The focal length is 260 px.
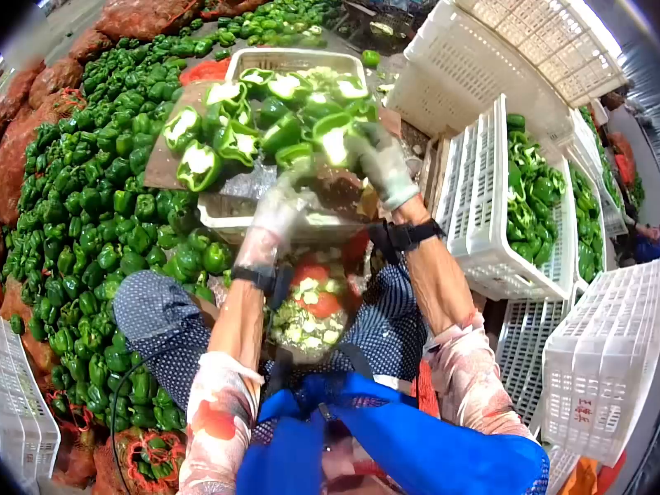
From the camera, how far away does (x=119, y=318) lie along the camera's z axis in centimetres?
25.1

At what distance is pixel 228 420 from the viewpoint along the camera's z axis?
20.8cm

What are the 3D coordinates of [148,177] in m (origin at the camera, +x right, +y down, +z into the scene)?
(-0.370, -0.146, 0.406)

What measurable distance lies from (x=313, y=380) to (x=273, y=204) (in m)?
0.270

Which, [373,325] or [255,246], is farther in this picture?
[373,325]

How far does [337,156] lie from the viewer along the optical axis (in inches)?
13.53

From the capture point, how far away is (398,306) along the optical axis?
19.18 inches

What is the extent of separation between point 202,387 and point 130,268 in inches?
19.38

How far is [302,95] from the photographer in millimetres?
446

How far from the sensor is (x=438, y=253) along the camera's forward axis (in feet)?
0.990

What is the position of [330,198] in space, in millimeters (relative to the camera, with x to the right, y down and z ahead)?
(1, -90, 458)

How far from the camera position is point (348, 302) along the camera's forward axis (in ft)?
2.351

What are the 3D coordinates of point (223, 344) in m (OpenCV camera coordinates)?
(-0.131, 0.119, 0.277)

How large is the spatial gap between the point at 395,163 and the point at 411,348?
0.340m

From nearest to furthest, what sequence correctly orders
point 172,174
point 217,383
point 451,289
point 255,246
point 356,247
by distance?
point 217,383 → point 451,289 → point 255,246 → point 172,174 → point 356,247

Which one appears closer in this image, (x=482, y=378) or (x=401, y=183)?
(x=482, y=378)

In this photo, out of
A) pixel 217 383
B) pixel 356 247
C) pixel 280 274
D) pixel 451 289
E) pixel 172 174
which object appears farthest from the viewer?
pixel 356 247

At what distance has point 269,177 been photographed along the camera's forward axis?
440mm

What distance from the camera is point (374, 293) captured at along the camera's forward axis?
54.2 centimetres

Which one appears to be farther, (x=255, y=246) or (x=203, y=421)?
(x=255, y=246)

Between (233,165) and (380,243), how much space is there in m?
0.294

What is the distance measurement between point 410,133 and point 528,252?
0.667m

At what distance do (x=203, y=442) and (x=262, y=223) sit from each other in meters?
0.283
